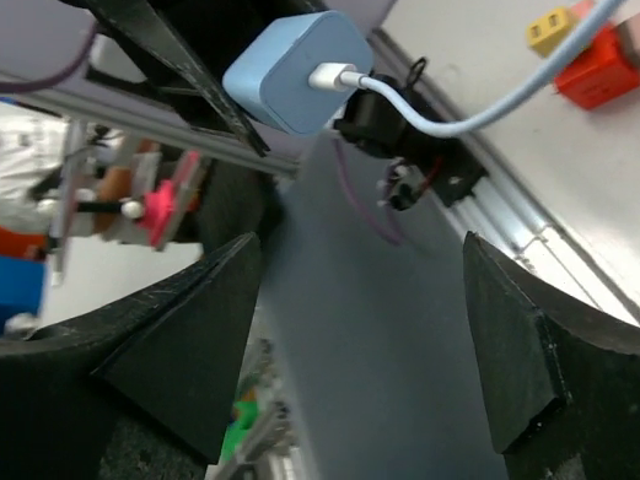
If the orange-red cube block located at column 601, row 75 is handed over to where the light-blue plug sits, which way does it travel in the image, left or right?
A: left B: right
A
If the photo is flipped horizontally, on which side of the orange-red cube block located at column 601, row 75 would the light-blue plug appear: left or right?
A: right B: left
A
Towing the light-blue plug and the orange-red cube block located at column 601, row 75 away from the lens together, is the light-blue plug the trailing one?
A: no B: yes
B
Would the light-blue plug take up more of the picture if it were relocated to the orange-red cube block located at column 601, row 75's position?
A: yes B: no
B
